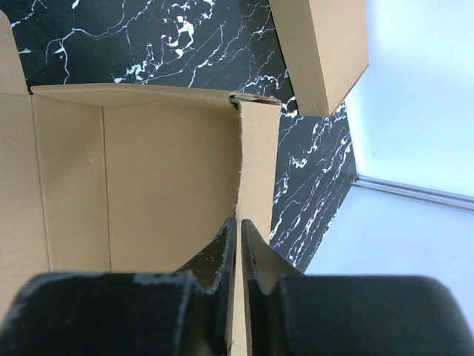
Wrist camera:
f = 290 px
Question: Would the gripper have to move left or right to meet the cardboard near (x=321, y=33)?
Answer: Confirmed: right.

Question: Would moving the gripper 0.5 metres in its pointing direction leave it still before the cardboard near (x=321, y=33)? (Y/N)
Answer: N.

